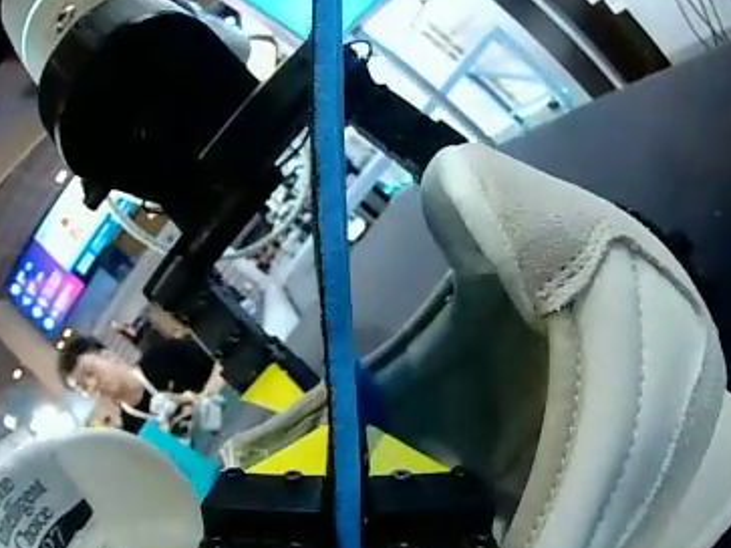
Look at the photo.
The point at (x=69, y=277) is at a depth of 5.15 meters.
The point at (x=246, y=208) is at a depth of 0.16 meters.
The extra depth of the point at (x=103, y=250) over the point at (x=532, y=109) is 2.24 meters.
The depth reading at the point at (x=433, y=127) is 0.15 meters.
